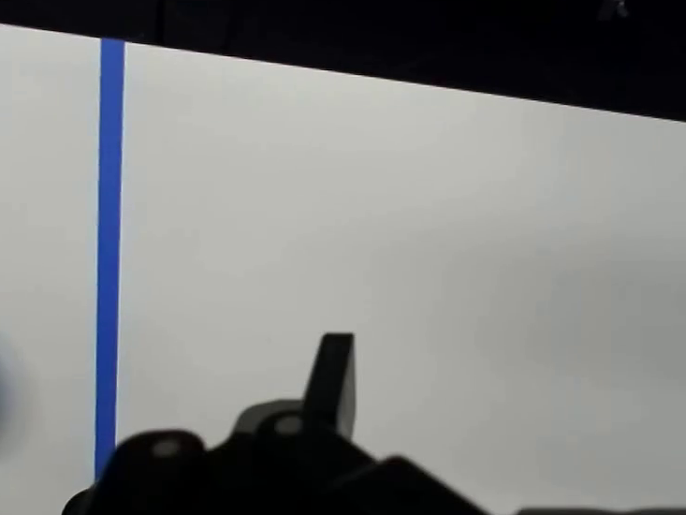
The distance between the lens and the point at (96, 434) is 78 cm.
Along the camera's viewing axis, the point at (505, 124) is 59 cm out.
The point at (122, 228) lies at a distance from the point at (96, 434) of about 24 cm.
The point at (589, 382) has a depth from the camera of 62 cm.
The point at (138, 338) is farther from the camera than the point at (458, 286) by 10 cm.
